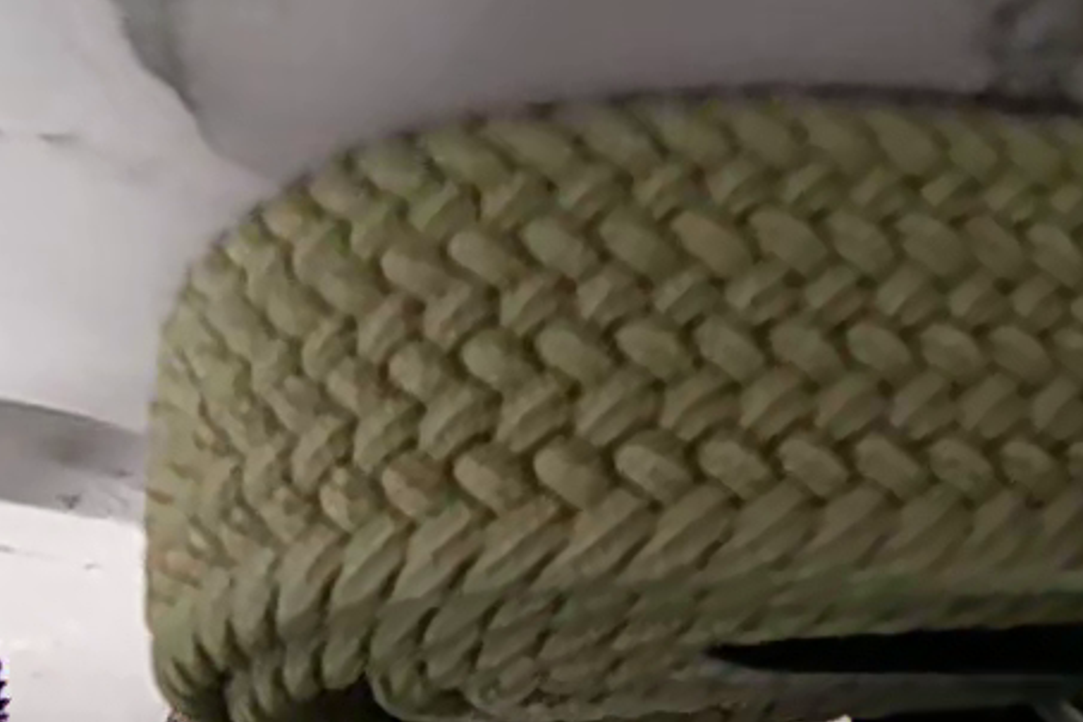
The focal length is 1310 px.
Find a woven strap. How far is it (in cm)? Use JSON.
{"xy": [661, 381], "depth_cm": 7.9}
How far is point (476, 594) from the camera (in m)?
0.081
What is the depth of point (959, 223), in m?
0.082
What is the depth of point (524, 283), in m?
0.081
